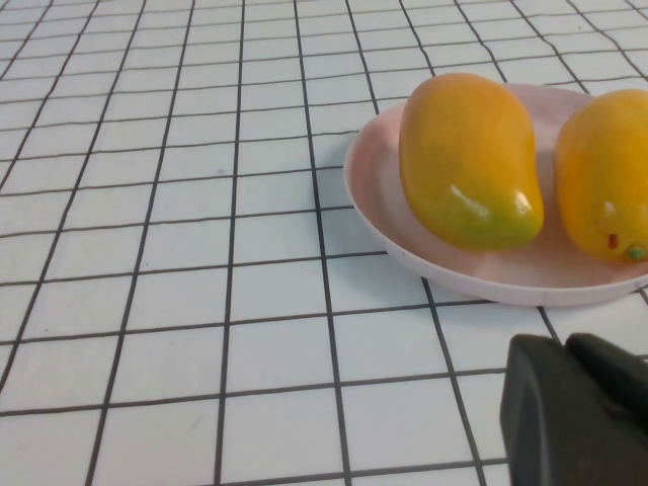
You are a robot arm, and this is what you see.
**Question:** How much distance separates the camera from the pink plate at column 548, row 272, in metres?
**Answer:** 0.298 metres

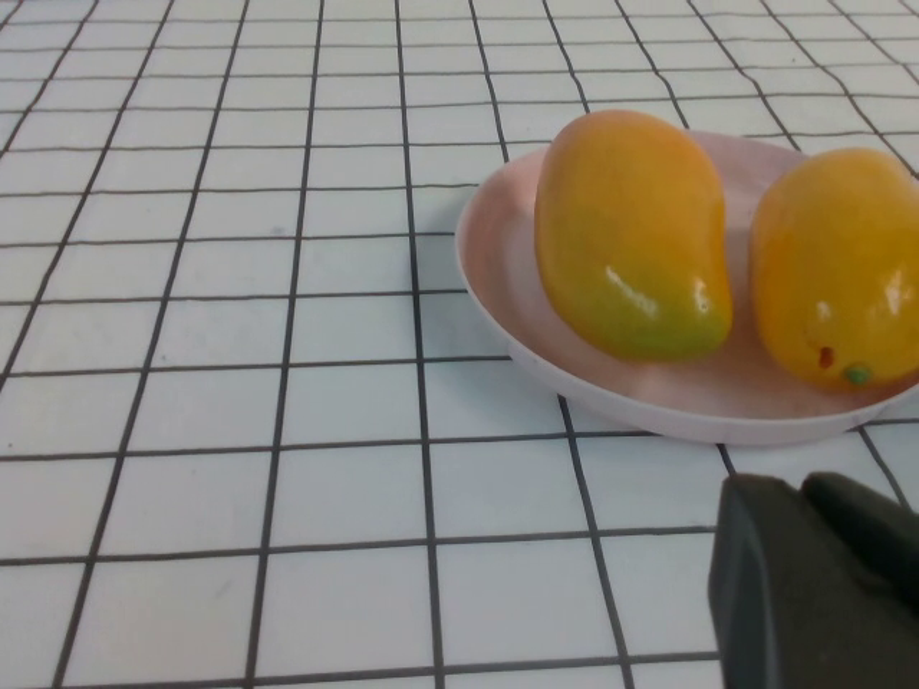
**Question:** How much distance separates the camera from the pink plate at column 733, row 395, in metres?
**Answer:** 0.301 metres

